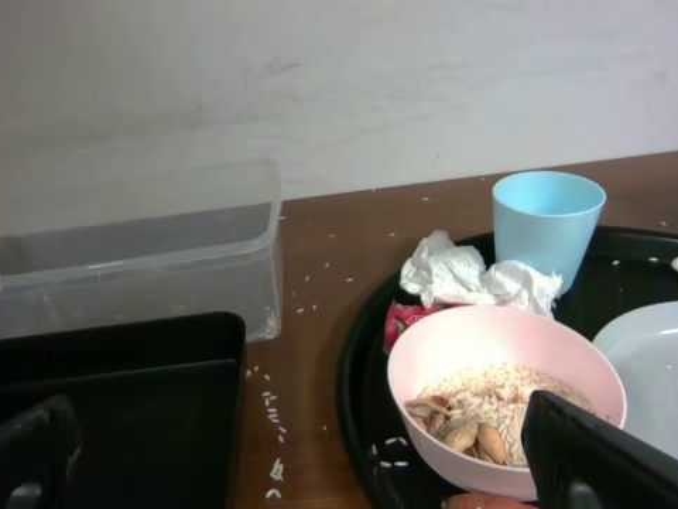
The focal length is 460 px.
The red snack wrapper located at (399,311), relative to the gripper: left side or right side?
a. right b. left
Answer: a
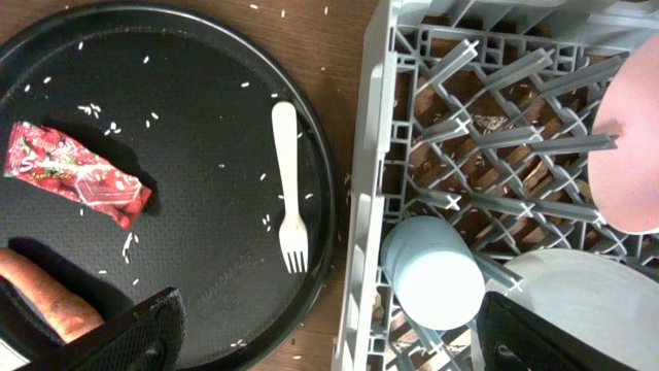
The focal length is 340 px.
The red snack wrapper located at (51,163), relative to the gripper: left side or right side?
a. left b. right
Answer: a
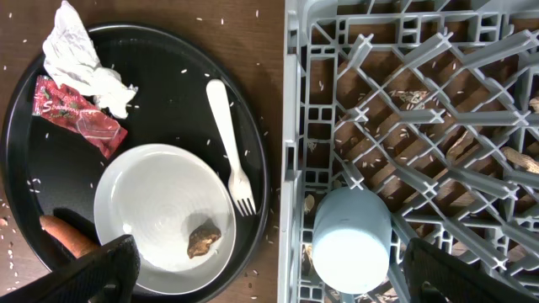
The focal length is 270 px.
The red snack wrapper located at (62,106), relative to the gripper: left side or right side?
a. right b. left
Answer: b
